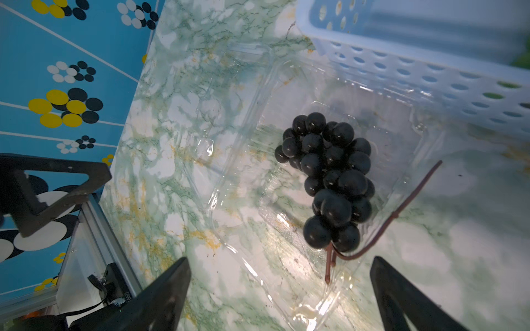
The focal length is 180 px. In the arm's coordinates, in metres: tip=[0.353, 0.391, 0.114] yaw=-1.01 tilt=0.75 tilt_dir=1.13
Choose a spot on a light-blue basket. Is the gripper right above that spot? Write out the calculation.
Light-blue basket: at (418, 33)
Spot straight below the gripper: (305, 244)
Gap right in the picture ≈ 0.091 m
Gap up in the picture ≈ 0.164 m
Picture right, in the arm's axes = (cos(yaw), sin(yaw)) = (cos(-1.01), sin(-1.01)) = (0.532, -0.847)
Picture up, in the arm's axes = (-sin(yaw), cos(yaw)) = (0.847, 0.532)
Move = gap right × picture right + gap up × picture up = 0.091 × (0.532, -0.847) + 0.164 × (0.847, 0.532) = (0.187, 0.010) m
Target = tip + move = (0.353, 0.391) + (0.187, 0.010) = (0.540, 0.401) m
Length of the move = √(0.187² + 0.010²) = 0.187 m
Lined up (within 0.02 m)? 0.187 ≥ 0.02, so no
